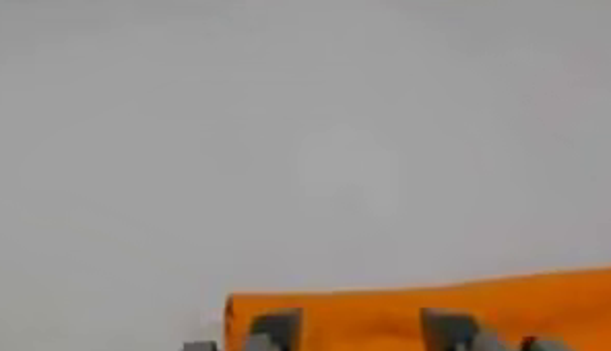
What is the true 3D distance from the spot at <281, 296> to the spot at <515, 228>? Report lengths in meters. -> 0.145m.
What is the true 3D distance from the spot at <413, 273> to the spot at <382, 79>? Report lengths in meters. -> 0.197m.
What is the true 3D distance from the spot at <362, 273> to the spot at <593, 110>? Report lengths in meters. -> 0.249m.
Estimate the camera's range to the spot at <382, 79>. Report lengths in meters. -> 0.498m.
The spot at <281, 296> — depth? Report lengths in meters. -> 0.307m.
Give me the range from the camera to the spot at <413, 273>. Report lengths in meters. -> 0.341m.
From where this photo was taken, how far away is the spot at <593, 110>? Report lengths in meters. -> 0.481m.
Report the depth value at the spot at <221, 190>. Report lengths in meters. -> 0.385m.
